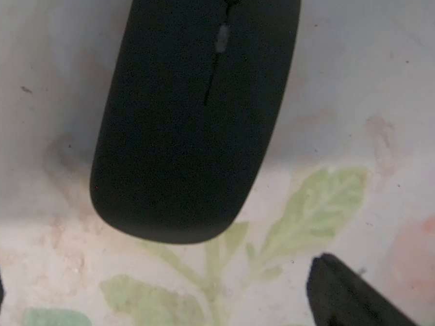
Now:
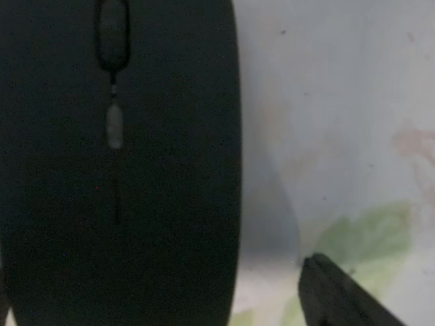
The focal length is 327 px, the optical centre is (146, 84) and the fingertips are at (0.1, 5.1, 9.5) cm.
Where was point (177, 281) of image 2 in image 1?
[223, 165]
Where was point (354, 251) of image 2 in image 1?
[326, 195]
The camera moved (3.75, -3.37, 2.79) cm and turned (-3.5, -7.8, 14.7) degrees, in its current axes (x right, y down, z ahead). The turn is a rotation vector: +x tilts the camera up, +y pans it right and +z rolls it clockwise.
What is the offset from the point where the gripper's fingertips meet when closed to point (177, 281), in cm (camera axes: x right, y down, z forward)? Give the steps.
Same point in image 1: (223, 165)
Lens distortion: small
Corrected for the turn = (223, 165) rotated by (3.5, 7.8, -14.7) degrees = (287, 119)
Shift in y = 119 - 281 = -162 px
Pixels from centre = 119 - 84 = 35 px
Depth = (focal length * move down - pixels from centre * move ahead) / shift = (327 * (-3.37) - 35 * 2.79) / (-162) = (-1101.99 - 97.65) / (-162) = -1199.64 / (-162) = 7.4 cm
Right of the camera: about 0.7 cm
Down from the camera: about 4.2 cm
From the fingertips = (right, down, depth) - fingertips = (0.7, 4.2, 7.4) - (0.1, 5.1, 9.5) = (0.6, -0.9, -2.1) cm
Is that point where the fingertips would close? maybe
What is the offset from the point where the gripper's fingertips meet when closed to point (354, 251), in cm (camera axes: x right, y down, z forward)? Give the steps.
Same point in image 1: (326, 195)
Lens distortion: small
Corrected for the turn = (326, 195) rotated by (3.5, 7.8, -14.7) degrees = (408, 124)
Shift in y = 124 - 251 = -127 px
Pixels from centre = 124 - 84 = 40 px
Depth = (focal length * move down - pixels from centre * move ahead) / shift = (327 * (-3.37) - 40 * 2.79) / (-127) = (-1101.99 - 111.6) / (-127) = -1213.59 / (-127) = 9.6 cm
Right of the camera: about 6.1 cm
Down from the camera: about 4.5 cm
From the fingertips = (right, down, depth) - fingertips = (6.1, 4.5, 9.6) - (0.1, 5.1, 9.5) = (6.0, -0.6, 0.1) cm
Is that point where the fingertips would close? no
